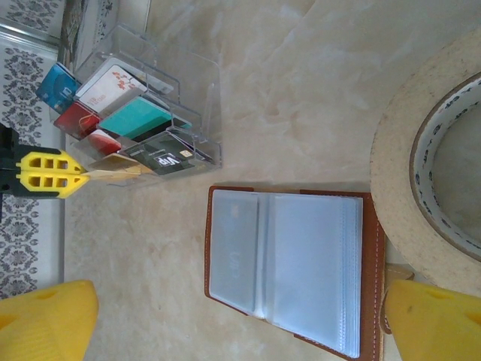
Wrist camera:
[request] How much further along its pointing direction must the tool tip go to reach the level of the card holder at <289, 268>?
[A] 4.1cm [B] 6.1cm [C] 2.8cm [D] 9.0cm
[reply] D
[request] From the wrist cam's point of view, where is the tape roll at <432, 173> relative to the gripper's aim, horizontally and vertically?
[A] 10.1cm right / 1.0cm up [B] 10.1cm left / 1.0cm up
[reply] A
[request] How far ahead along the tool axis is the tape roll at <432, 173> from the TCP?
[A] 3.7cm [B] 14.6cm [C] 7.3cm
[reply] C
